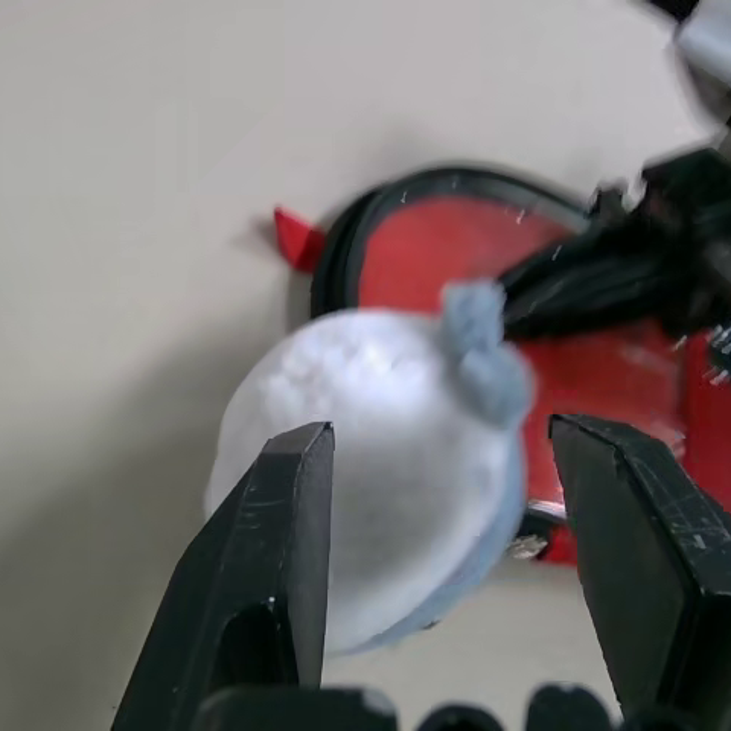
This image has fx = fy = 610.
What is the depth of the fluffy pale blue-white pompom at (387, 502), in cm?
12.7
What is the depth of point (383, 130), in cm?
26.0
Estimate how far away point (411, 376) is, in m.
0.123
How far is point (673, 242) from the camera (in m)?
0.191
